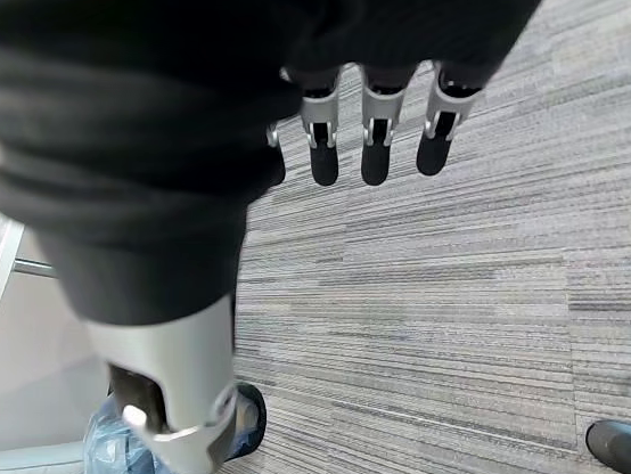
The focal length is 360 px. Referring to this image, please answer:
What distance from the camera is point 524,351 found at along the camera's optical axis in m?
0.550

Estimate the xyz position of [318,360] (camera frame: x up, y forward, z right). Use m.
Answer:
(-0.274, 0.786, 0.006)

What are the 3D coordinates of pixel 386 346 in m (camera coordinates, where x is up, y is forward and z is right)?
(-0.213, 0.693, 0.138)

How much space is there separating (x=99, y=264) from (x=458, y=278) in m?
0.649

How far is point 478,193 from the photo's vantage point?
0.649m

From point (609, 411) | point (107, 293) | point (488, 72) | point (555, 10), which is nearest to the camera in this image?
point (107, 293)

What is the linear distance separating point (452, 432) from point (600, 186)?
17.29 inches

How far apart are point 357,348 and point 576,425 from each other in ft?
1.199

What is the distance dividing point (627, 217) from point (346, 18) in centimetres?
61.6

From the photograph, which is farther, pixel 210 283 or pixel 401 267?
pixel 401 267

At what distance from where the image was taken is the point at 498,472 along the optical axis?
0.535m

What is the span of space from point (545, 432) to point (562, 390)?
0.065 metres

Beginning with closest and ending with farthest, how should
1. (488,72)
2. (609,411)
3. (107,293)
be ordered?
(107,293), (488,72), (609,411)

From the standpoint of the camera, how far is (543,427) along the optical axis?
515 mm

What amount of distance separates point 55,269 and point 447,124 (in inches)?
5.73

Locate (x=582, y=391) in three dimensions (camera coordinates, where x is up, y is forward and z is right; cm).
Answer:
(-21.4, 49.8, 36.9)

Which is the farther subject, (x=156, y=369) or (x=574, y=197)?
(x=574, y=197)

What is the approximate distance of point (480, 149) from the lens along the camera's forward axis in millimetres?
666

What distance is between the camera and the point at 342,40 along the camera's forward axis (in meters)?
0.069

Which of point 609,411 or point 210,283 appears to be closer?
point 210,283

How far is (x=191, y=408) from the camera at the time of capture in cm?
8.3

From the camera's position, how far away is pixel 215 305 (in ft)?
0.243

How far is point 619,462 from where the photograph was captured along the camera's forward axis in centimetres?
44.6
